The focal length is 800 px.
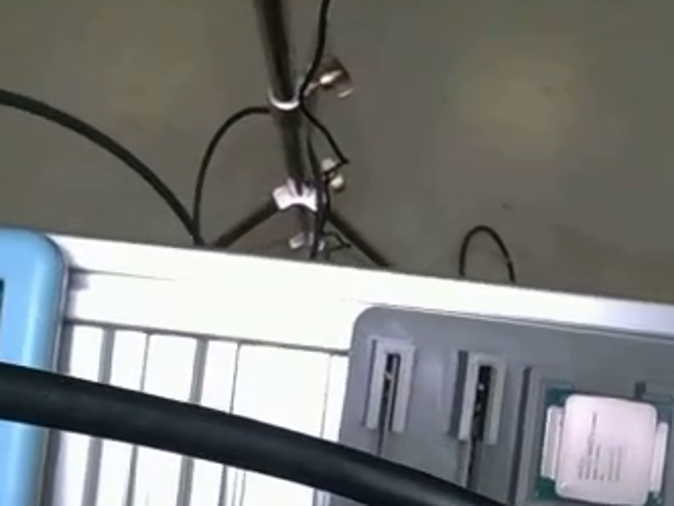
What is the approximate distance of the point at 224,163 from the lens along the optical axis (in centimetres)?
122.1

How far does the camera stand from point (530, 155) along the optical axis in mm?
1243

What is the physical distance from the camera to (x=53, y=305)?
31.1 cm

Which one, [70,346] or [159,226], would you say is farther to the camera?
[159,226]

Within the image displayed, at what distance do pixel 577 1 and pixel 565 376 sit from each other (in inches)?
42.98

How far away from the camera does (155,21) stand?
1263 mm

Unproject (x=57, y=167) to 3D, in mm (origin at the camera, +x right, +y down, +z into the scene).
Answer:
(-420, -127, 1212)

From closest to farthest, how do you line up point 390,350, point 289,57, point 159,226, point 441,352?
point 390,350 < point 441,352 < point 289,57 < point 159,226

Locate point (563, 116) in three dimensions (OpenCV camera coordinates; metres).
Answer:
(0.345, -0.205, 1.255)

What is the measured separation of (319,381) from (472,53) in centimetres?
101.7

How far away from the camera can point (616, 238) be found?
1223mm

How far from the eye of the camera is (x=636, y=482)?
1.027 feet

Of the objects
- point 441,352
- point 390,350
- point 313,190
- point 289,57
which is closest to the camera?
point 390,350

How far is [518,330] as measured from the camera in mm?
337

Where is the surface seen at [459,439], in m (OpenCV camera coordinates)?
(0.051, 0.078, 0.326)

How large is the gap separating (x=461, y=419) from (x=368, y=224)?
2.998 ft

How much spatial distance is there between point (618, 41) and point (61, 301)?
115.5 centimetres

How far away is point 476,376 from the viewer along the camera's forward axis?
1.016ft

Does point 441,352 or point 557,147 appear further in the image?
point 557,147

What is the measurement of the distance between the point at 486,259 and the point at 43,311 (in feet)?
3.151

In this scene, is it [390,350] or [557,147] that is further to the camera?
[557,147]

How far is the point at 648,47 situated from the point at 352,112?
471 millimetres

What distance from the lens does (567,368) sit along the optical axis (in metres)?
0.331
